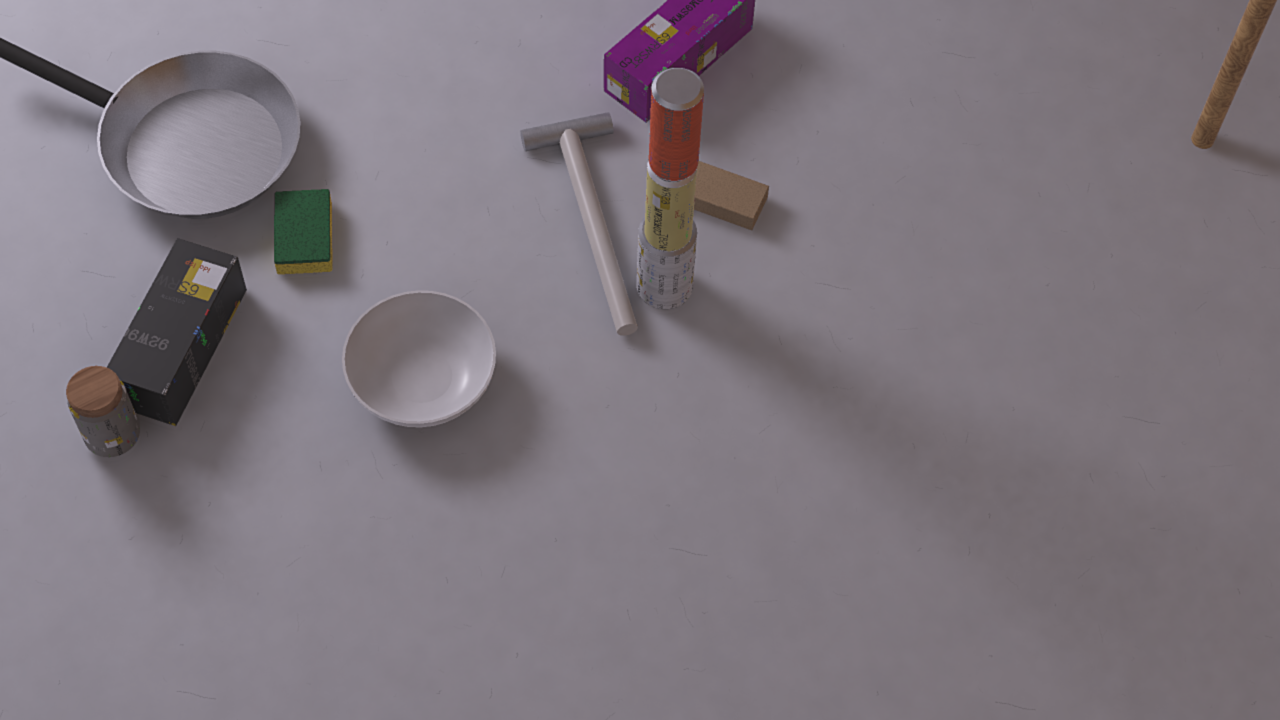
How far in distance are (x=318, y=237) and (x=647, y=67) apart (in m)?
0.443

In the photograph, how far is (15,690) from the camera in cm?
218.4

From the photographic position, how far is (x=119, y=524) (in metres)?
2.281

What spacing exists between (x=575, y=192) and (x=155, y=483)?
0.597 m

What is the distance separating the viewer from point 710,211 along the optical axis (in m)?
2.488

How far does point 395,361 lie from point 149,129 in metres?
0.450

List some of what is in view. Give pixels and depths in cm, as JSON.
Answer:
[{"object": "box", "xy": [178, 329], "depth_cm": 231.9}, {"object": "pan", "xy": [187, 129], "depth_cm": 253.8}]

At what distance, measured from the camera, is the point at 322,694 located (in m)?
2.189

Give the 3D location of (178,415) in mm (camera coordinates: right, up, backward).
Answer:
(-516, -62, -2338)

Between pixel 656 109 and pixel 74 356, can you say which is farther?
pixel 74 356

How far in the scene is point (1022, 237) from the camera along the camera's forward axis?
8.170 feet

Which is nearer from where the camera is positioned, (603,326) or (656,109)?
(656,109)

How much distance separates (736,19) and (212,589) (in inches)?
37.14

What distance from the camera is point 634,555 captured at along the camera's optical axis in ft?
7.465

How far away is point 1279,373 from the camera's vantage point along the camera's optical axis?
240.5 centimetres

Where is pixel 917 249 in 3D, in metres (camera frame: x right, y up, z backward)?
(0.329, 0.131, -2.479)

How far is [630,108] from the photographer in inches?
100.93

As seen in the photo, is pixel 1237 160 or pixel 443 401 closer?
pixel 443 401
